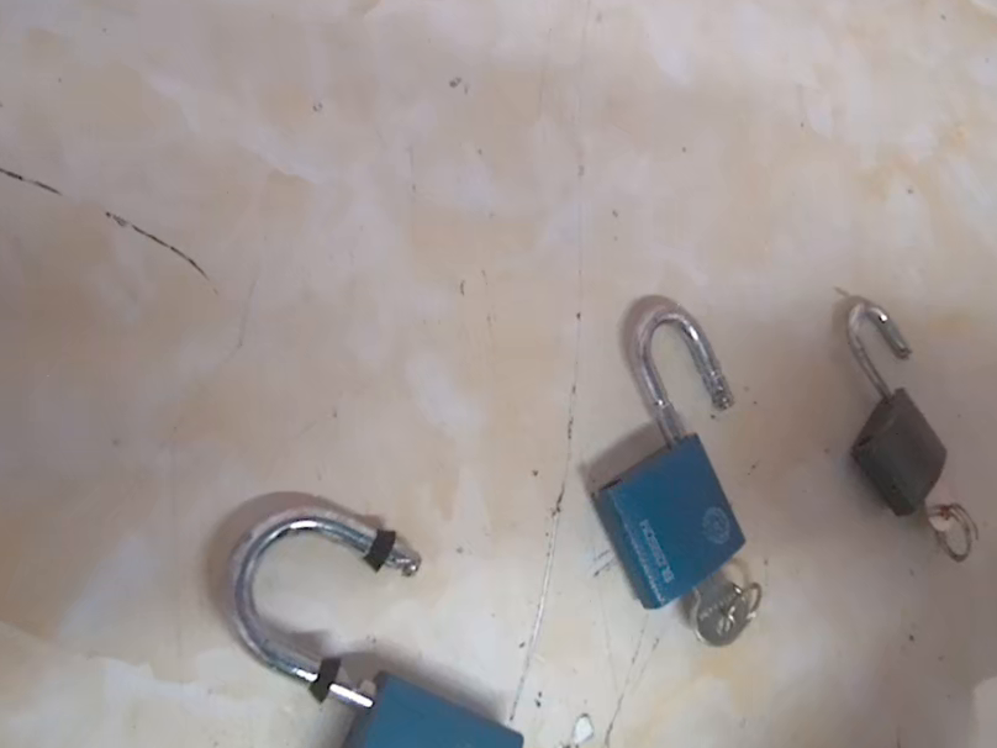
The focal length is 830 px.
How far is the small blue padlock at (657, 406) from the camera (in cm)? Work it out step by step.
Real span ≈ 8.4 cm
Opposite edges: (642, 301), (685, 596)
Span in the image = √((685 - 642)² + (596 - 301)²) = 298 px
Distance = focal length × real span / span in the image = 830 × 8.4 / 298 = 23.4 cm
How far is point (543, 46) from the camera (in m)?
0.251
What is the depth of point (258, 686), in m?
0.192
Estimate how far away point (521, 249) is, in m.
0.239
